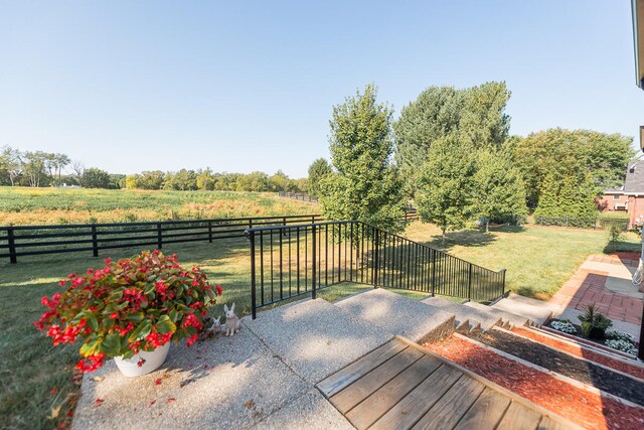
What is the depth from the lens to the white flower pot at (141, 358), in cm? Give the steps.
Edges: (114, 362), (170, 347)
Real size across the view ≈ 40.4 cm
Size in the image = √((170 - 114)² + (362 - 347)²) = 58 px
Focal length ≈ 250 px
Distance from the camera = focal length · real size / size in the image = 250 · 40.4 / 58 = 174.1 cm
